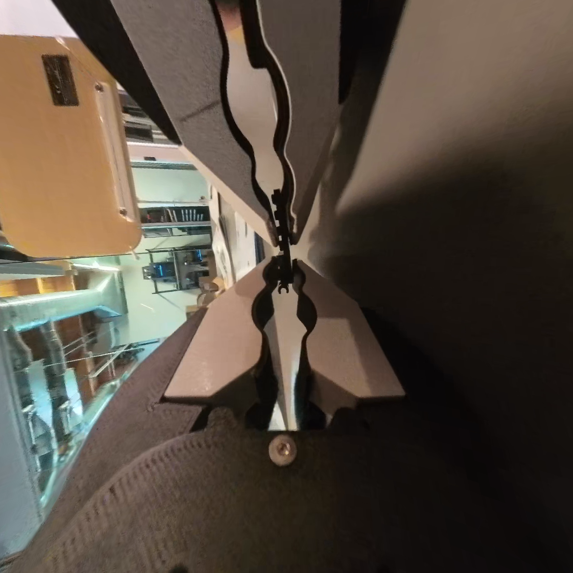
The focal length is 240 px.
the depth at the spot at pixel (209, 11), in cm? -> 6.7 centimetres
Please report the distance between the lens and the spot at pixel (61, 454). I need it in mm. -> 3285 millimetres
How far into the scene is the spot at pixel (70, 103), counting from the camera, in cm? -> 39.9 centimetres
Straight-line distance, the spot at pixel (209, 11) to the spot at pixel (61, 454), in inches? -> 198.1 inches
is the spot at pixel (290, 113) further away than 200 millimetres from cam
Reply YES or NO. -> NO
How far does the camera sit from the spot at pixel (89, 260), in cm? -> 460.0 centimetres
